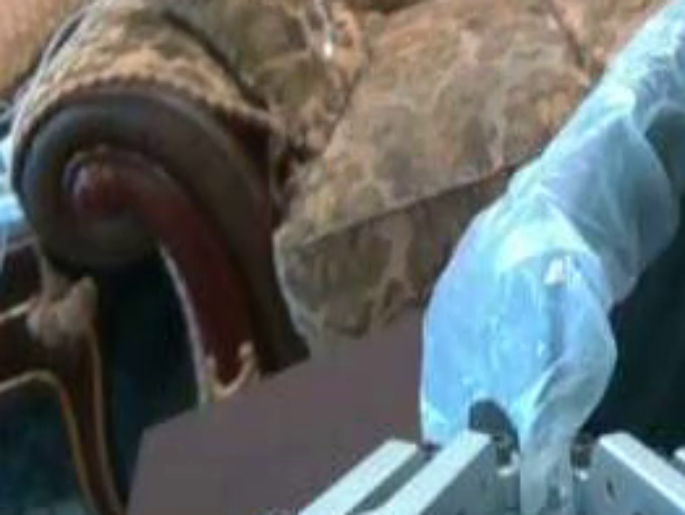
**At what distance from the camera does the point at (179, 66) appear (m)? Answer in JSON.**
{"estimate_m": 1.271}

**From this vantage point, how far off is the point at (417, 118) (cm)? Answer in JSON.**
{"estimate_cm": 129.0}

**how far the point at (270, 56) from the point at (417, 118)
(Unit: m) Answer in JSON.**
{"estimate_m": 0.247}

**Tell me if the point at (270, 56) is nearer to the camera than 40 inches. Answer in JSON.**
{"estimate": false}

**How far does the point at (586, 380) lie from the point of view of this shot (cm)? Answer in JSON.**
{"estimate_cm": 16.4}

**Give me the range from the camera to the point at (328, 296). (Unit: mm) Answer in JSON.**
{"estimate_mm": 1269}

